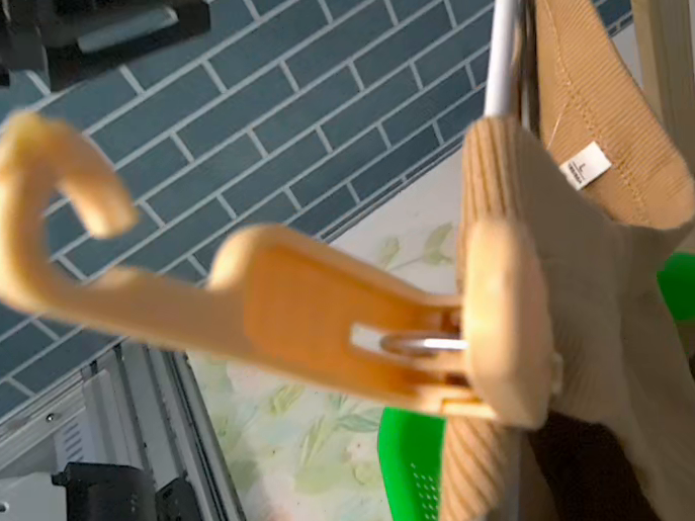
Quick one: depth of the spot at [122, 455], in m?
Approximately 0.701 metres

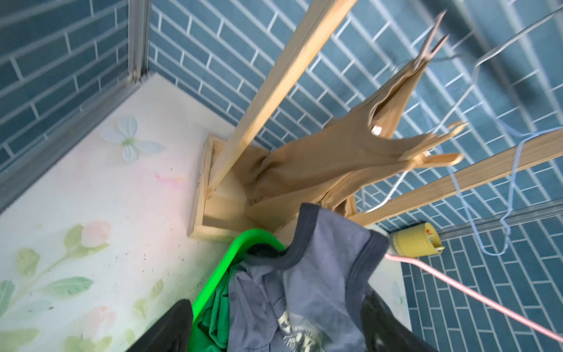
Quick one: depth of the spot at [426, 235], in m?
Approximately 0.752 metres

